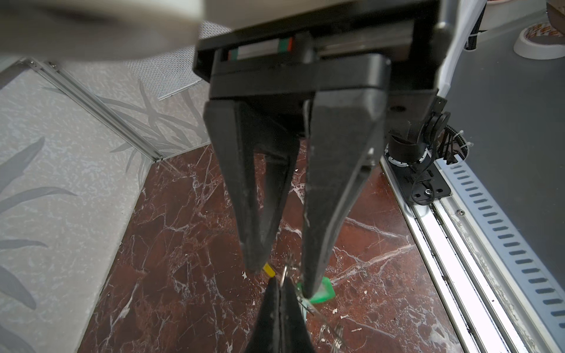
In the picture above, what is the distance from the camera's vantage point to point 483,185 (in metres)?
0.333

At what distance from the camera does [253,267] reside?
0.099 meters

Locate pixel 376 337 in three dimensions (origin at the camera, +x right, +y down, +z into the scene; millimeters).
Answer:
(134, 213, 279)

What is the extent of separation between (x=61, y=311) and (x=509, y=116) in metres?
1.013

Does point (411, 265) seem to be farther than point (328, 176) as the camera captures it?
Yes

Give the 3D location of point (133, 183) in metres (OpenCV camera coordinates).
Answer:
(-0.505, 0.024, 0.675)

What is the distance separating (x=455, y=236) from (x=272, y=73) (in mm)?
383

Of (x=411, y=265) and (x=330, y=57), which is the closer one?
(x=330, y=57)

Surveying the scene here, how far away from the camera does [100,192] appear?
1.896 ft

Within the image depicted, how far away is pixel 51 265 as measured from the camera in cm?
44.8

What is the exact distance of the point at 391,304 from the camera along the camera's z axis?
29.2cm

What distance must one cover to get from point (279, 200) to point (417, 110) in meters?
0.077

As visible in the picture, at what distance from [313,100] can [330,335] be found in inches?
13.55

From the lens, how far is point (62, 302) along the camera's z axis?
45.0 centimetres

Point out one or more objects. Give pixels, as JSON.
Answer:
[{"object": "keys", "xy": [322, 294]}]

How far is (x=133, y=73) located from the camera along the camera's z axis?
22.05 inches

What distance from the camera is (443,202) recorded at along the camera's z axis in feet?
1.104
